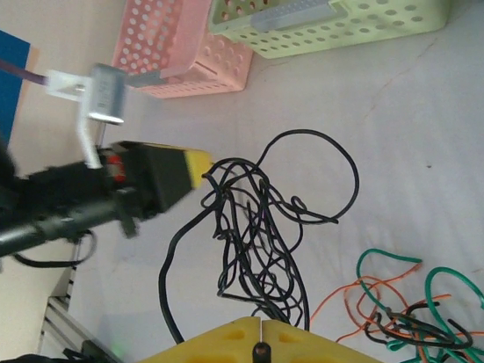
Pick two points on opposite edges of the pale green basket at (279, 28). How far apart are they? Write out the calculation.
Actual span ~ 20.4 cm
Edge pixels: (209, 29), (439, 29)
Span in pixels = 439 - 209 = 230 px
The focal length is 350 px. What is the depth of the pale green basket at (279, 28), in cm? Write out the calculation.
Depth = focal length * actual span / span in pixels = 350 * 20.4 / 230 = 31.0 cm
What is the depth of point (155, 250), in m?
0.49
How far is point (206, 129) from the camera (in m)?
0.45
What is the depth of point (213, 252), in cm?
40.6
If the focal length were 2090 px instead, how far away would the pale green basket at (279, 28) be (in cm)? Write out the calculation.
Depth = focal length * actual span / span in pixels = 2090 * 20.4 / 230 = 185.4 cm
